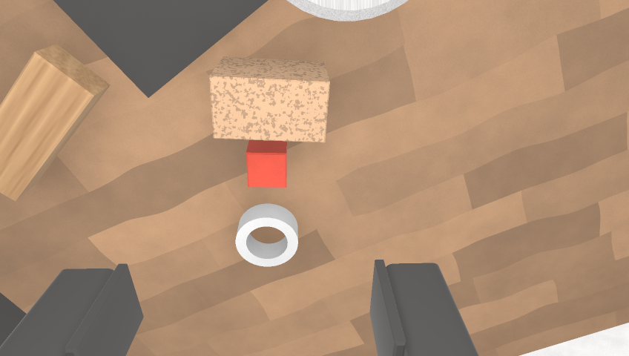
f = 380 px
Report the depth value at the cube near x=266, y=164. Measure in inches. 9.9 inches
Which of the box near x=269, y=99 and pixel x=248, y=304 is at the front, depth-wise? The box near x=269, y=99
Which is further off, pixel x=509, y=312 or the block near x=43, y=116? Pixel x=509, y=312
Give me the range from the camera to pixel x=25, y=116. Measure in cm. 23.0 centimetres
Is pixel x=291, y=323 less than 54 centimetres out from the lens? Yep
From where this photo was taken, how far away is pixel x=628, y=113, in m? 0.276 metres
